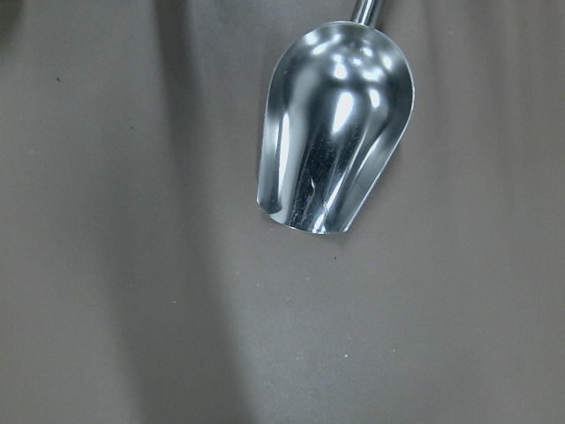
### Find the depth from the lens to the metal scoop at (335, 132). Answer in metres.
Looks like 0.290 m.

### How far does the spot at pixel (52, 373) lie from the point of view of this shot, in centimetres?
I'd say 32.4 cm.

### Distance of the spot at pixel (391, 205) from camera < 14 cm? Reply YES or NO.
NO.

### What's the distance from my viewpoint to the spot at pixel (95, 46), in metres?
I'd say 0.306 m.

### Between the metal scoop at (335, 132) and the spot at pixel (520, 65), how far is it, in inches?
approx 6.2 in

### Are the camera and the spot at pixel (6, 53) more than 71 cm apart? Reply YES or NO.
NO.

